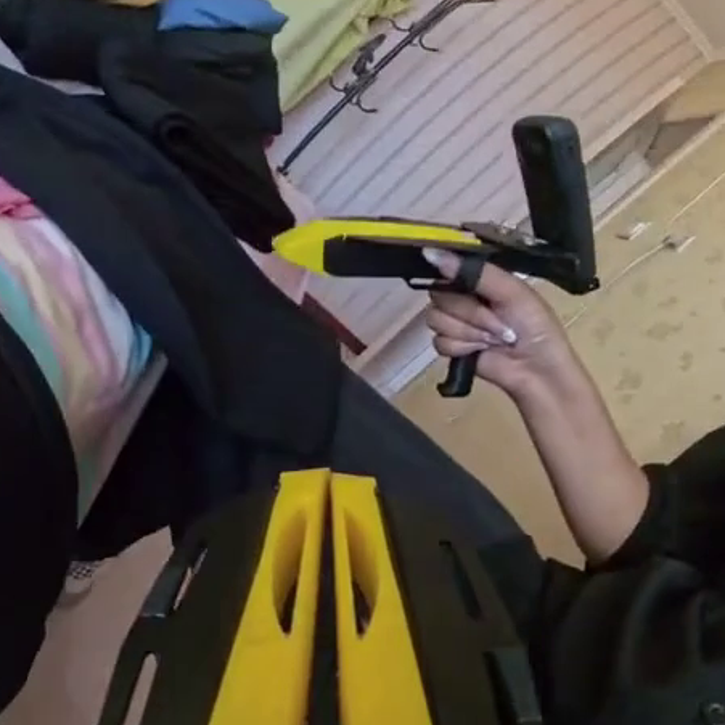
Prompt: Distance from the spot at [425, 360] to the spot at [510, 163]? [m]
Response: Close to 1.103 meters.

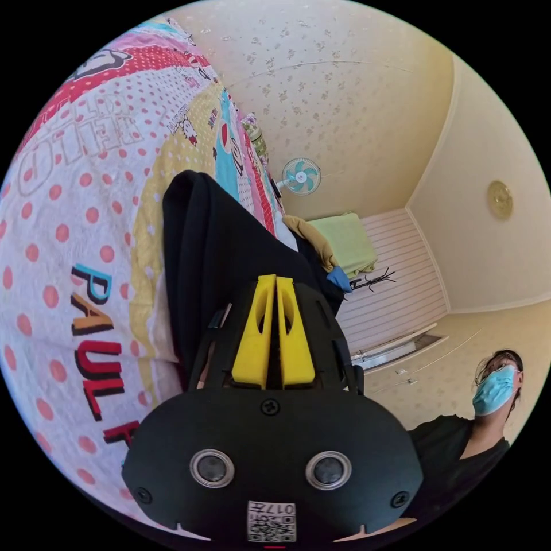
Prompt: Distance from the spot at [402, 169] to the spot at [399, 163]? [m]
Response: Close to 0.179 meters.

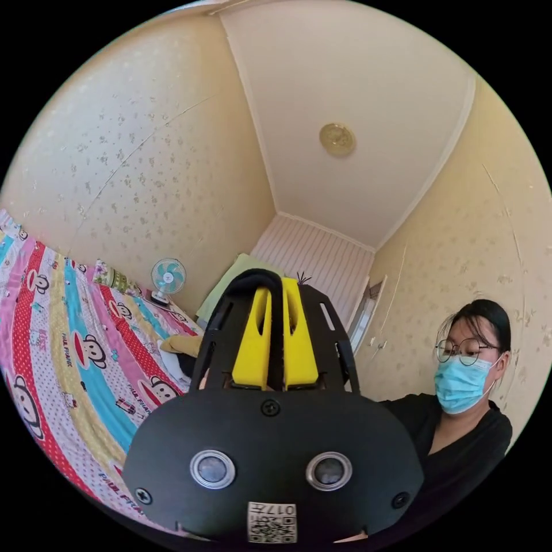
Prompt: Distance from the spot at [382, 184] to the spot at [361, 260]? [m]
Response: Close to 1.462 meters.

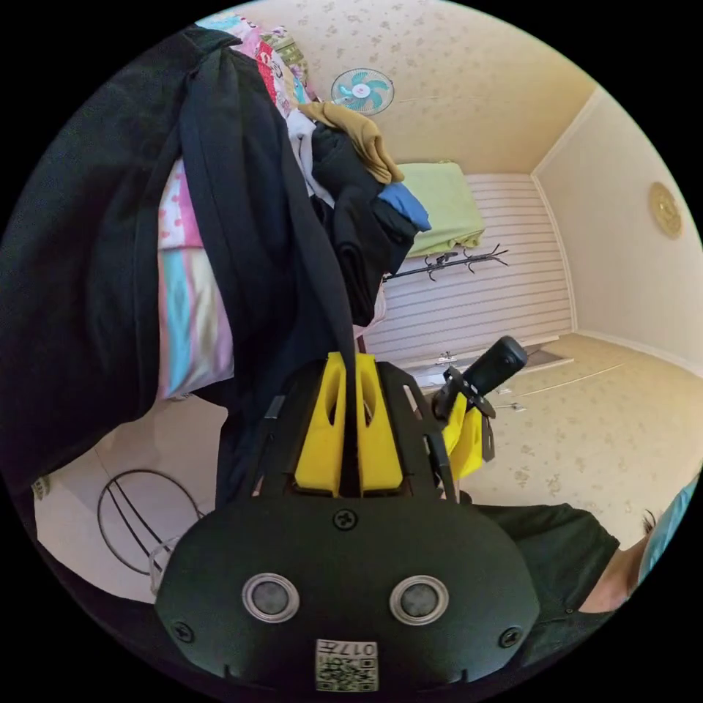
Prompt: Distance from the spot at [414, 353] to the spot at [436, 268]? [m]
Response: Close to 0.960 meters.

